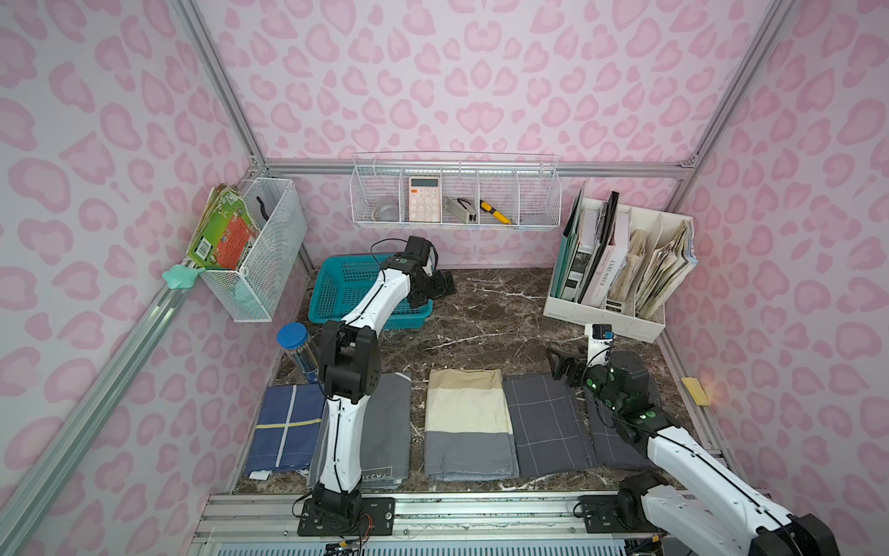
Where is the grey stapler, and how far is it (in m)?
(464, 212), 0.913 m
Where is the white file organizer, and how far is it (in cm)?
(618, 267), 94.8 cm
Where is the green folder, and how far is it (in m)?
(568, 245), 0.894 m
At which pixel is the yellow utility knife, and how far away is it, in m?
(502, 218), 0.990 m
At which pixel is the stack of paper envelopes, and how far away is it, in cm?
(662, 271), 93.7 cm
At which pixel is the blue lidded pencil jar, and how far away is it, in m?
(293, 338), 0.808 m
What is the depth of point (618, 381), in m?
0.633
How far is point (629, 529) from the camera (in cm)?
72.3
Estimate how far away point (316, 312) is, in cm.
100.2
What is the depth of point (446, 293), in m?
0.906
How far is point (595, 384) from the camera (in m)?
0.707
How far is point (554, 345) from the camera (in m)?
1.031
